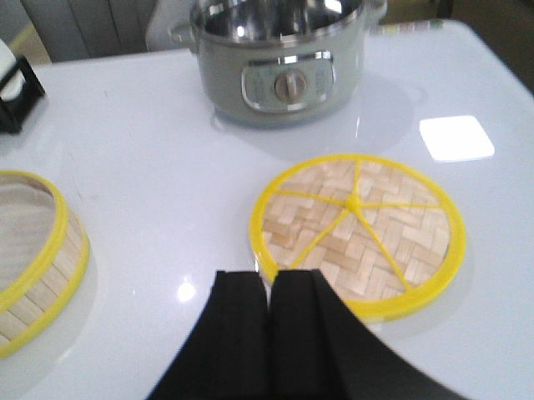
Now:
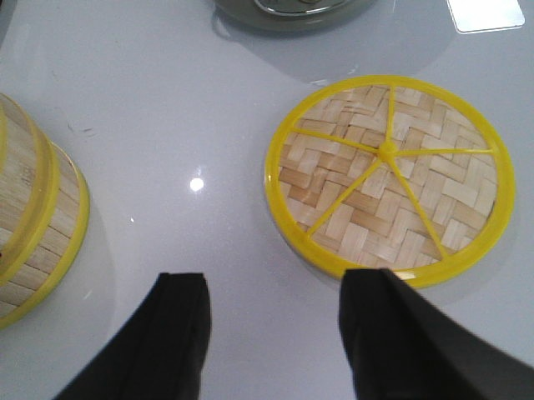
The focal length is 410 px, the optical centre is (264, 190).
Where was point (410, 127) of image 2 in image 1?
[373, 188]
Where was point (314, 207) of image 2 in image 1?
[292, 250]
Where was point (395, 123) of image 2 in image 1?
[359, 185]
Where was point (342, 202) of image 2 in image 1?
[316, 244]
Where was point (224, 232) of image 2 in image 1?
[211, 278]
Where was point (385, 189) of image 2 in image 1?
[353, 233]
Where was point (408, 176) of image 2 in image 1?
[372, 223]
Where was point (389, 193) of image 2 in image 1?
[356, 236]
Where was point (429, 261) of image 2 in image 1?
[394, 293]
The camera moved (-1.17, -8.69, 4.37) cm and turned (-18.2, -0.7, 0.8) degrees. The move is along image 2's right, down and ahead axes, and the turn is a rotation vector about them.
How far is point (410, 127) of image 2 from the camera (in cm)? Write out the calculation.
Same point in image 1: (373, 188)
Lens distortion: small
Corrected for the turn = (373, 188) rotated by (18.2, 0.7, -0.8) degrees = (384, 51)
Parallax in y = 51 - 127 = -76 px
Pixels from centre = 51 - 190 = -139 px
Depth = (focal length * move down - pixels from centre * move ahead) / parallax = (410 * (-8.69) - (-139) * 4.37) / (-76) = (-3562.9 - (-607.43)) / (-76) = -2955.47 / (-76) = 38.9 cm
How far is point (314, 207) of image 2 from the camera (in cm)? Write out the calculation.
Same point in image 1: (292, 250)
Lens distortion: small
Corrected for the turn = (292, 250) rotated by (18.2, 0.7, -0.8) degrees = (297, 118)
Parallax in y = 118 - 207 = -89 px
Pixels from centre = 118 - 190 = -72 px
Depth = (focal length * move down - pixels from centre * move ahead) / parallax = (410 * (-8.69) - (-72) * 4.37) / (-89) = (-3562.9 - (-314.64)) / (-89) = -3248.26 / (-89) = 36.5 cm
